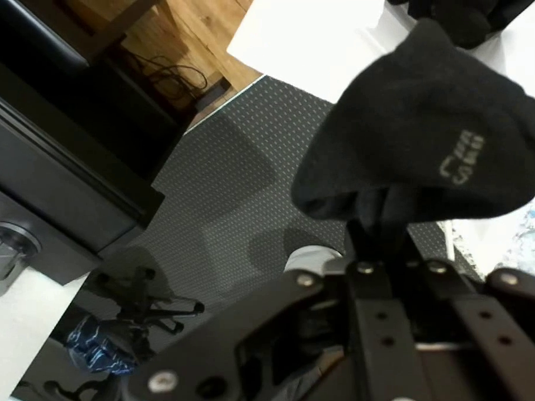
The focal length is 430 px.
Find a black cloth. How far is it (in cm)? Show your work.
Pixel: (423, 129)
Edge pixels: (372, 231), (493, 72)
Span in pixels = √((493 − 372)² + (231 − 72)²) = 200 px
Actual span ≈ 6.3 cm
Depth = focal length × actual span ÷ span in pixels = 430 × 6.3 ÷ 200 = 13.5 cm
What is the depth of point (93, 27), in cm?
152.2
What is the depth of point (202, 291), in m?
2.59
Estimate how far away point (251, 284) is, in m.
2.42
